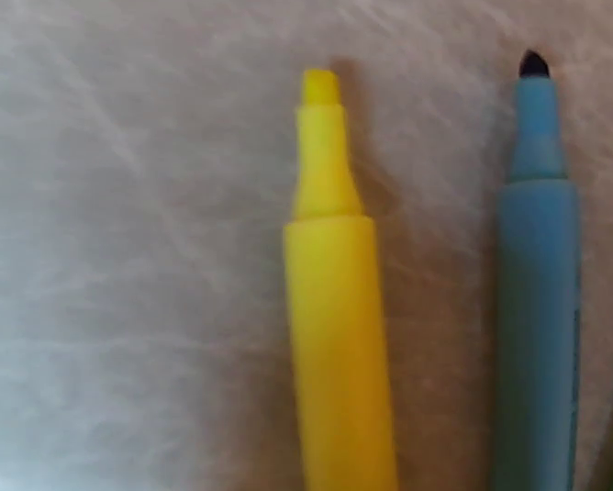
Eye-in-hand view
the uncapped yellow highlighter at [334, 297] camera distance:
97mm
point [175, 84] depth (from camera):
112mm
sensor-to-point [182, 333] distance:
109mm
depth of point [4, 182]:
111mm
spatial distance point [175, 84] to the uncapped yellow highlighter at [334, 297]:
50mm
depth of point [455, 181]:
111mm
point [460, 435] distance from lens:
108mm
